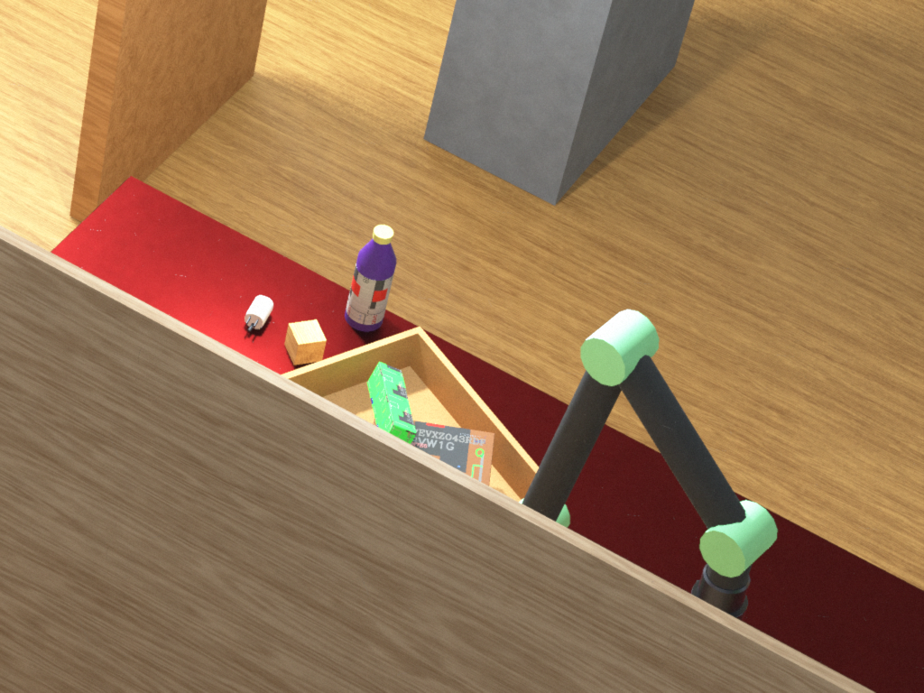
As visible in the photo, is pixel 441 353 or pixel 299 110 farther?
pixel 299 110

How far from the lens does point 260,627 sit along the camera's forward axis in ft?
13.817

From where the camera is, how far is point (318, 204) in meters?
6.096

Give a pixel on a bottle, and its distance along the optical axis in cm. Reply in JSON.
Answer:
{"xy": [372, 281], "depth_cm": 474.4}

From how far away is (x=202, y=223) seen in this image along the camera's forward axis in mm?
4922

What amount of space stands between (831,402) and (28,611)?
2.039 m

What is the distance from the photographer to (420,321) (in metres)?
5.915

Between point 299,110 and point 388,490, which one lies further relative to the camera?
point 299,110

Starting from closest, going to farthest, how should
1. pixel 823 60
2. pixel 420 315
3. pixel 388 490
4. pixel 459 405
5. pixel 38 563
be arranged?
pixel 388 490 → pixel 38 563 → pixel 459 405 → pixel 420 315 → pixel 823 60

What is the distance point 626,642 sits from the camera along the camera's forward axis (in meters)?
3.875

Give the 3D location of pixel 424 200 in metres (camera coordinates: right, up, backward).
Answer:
(-0.074, 0.289, -6.162)

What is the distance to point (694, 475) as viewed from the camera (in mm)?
4109

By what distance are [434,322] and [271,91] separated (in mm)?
697

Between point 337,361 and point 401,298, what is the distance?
1305 mm

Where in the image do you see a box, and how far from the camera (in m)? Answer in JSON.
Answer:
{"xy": [391, 402], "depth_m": 4.541}

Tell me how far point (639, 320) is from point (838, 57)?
2.772m

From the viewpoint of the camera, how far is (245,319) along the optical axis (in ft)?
15.648

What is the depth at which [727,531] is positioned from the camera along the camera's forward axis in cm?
410.8

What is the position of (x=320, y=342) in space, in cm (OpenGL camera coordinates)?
(-21.4, 0.6, -472.1)
